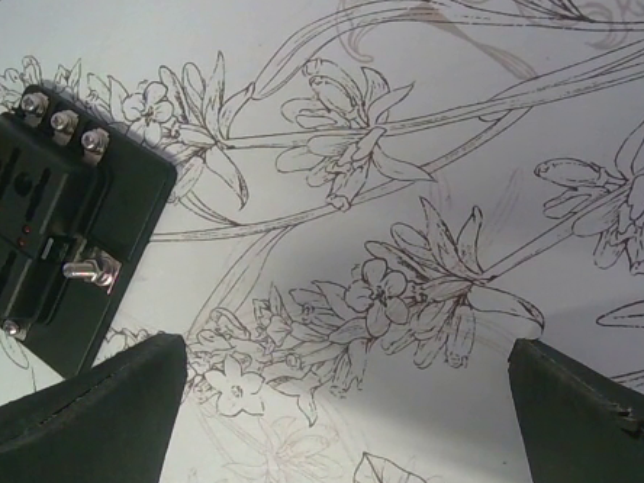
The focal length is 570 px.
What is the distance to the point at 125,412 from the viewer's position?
0.108 m

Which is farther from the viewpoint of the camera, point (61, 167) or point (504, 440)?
point (61, 167)

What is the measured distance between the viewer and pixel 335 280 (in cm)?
17.2

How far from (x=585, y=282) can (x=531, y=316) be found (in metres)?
0.017

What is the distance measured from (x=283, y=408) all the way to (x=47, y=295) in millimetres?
92

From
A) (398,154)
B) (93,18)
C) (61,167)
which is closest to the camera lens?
(398,154)

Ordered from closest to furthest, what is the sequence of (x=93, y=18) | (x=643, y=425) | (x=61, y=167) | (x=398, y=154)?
(x=643, y=425), (x=398, y=154), (x=61, y=167), (x=93, y=18)

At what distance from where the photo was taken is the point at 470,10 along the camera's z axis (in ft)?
0.527

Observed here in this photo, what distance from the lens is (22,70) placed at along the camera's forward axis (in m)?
0.223

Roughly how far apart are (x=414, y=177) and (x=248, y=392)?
8.5 centimetres

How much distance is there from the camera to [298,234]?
0.583 ft

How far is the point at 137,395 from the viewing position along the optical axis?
0.114m

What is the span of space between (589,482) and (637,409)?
0.057 feet

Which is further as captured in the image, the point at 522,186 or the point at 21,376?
the point at 21,376

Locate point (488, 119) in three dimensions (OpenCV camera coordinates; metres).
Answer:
(0.046, -0.034, 0.158)

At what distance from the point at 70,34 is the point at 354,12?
0.108 metres

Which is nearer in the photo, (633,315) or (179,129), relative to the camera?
(633,315)

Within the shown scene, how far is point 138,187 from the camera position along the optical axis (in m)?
0.195

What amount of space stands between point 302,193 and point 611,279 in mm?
91

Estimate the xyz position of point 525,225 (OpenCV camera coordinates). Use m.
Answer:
(0.055, -0.004, 0.152)

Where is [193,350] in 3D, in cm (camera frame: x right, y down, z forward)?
(-4.3, 3.6, 19.0)

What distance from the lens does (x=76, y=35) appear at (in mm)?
214

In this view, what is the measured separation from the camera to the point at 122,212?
0.197 metres
